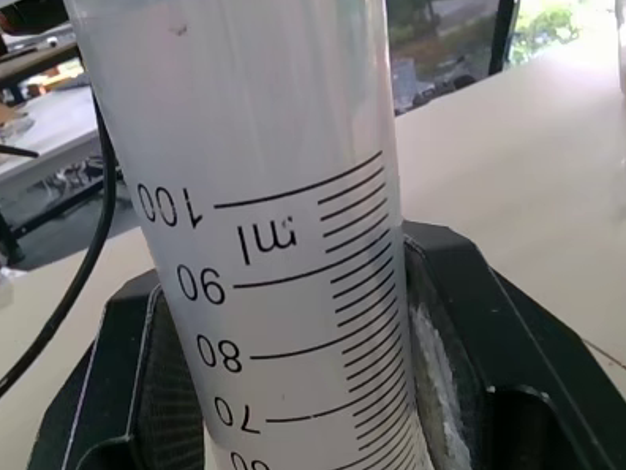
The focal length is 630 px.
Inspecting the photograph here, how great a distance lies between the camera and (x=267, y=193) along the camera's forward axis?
67 millimetres

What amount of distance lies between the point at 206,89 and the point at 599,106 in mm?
642

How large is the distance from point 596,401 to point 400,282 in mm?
25

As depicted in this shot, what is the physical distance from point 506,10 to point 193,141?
0.83 meters

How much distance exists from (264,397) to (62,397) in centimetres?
2.5

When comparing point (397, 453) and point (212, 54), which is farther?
point (397, 453)

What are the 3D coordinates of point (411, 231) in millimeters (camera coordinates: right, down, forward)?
(13, 0, 83)

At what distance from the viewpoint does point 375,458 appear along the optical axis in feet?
0.28

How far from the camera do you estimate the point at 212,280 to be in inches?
2.78

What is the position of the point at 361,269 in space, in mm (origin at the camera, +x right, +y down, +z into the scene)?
(5, 4, 74)

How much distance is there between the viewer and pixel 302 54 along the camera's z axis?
6.4 cm

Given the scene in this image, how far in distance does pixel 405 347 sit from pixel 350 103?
0.03m

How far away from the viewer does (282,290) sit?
0.231 feet

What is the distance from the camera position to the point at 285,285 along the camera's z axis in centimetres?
7.0

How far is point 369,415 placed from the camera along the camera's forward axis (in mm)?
81

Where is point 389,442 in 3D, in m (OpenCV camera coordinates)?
(0.010, 0.028, 0.085)

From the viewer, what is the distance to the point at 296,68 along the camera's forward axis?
0.06 m

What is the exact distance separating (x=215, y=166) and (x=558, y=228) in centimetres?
41.4

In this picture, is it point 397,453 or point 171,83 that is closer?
point 171,83

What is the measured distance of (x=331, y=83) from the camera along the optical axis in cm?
6.6
